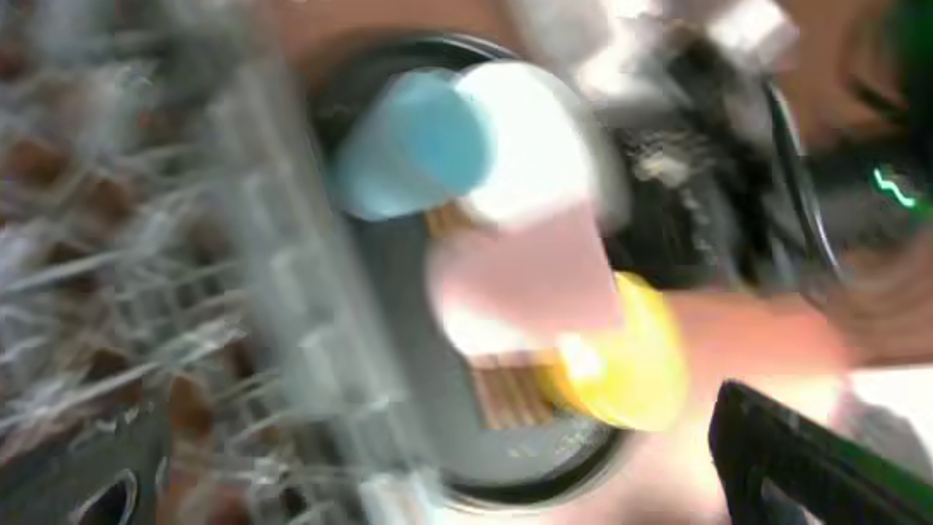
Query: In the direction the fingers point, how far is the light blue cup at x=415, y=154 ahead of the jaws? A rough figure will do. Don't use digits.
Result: twenty-two centimetres
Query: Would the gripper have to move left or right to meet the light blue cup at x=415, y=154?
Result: left
